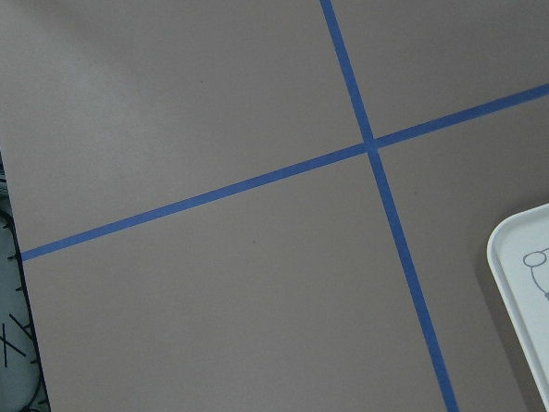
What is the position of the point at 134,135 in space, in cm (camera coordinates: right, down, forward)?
(-14.7, -7.4, 45.8)

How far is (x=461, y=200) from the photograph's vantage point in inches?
14.95

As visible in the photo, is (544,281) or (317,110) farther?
(317,110)

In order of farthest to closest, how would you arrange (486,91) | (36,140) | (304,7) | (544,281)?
1. (36,140)
2. (304,7)
3. (486,91)
4. (544,281)

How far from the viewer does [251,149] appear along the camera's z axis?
42.8 cm

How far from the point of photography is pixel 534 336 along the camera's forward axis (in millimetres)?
355

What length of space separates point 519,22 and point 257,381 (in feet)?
1.336

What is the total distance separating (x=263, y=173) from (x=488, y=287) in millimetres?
228

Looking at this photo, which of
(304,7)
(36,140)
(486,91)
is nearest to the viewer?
(486,91)

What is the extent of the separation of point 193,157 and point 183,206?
0.050m

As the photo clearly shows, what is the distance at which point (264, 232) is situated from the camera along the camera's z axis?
0.416 meters

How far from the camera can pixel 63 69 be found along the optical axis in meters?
0.485

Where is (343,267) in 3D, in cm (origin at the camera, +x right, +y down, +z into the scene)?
(6.3, 5.7, 39.7)

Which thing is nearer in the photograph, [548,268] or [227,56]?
[548,268]

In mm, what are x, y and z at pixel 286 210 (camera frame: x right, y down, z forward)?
(12, 4, 414)

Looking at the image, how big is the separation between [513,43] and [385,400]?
0.339 meters

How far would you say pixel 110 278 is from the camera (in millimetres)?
448

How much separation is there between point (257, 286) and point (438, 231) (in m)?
0.174

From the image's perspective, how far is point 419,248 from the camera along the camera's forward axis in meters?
0.384

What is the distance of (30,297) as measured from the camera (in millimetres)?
466

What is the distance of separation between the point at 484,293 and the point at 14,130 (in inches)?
20.39

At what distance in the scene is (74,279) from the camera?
45.7 cm

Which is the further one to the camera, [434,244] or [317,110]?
[317,110]
